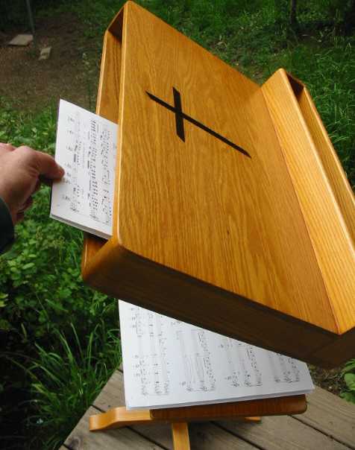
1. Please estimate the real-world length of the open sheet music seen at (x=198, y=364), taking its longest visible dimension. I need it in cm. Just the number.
28.0
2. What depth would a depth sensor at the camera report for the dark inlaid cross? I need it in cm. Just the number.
90.1
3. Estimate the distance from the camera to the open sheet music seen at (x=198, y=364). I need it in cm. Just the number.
101.3
